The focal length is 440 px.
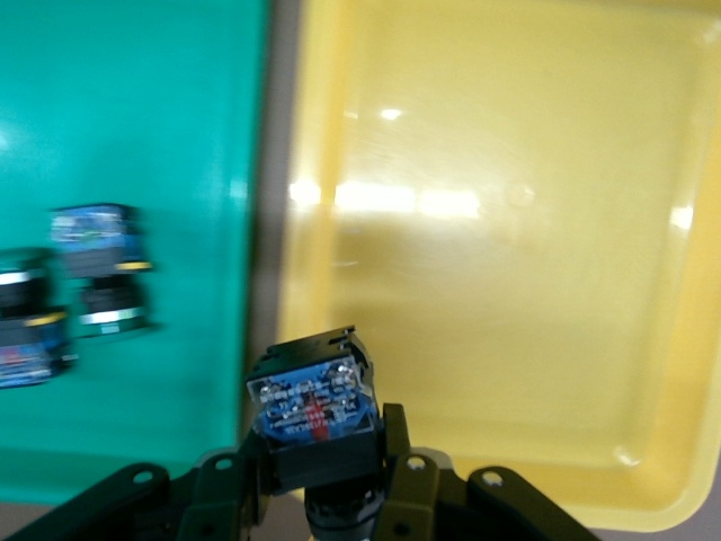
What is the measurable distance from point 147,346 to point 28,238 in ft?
0.32

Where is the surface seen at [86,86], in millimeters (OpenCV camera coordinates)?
(-163, -110, 254)

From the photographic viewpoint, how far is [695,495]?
26.3 cm

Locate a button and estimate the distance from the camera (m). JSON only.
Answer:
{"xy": [313, 411], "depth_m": 0.128}

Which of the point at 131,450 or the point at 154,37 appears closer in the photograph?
the point at 154,37

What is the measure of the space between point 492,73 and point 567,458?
0.818 feet

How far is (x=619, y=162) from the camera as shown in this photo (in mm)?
263

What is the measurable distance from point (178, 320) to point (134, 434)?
0.08 metres

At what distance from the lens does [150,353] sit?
274 mm

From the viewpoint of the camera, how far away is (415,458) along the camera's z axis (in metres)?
0.12

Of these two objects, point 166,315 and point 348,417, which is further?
point 166,315

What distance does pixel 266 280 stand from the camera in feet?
0.88

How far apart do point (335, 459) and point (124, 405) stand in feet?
0.69

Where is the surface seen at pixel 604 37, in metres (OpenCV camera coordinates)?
(0.141, -0.138, 0.253)

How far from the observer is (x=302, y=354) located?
0.453ft

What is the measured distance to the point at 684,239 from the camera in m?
0.27

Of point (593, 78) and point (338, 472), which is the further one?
point (593, 78)

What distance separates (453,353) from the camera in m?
0.28
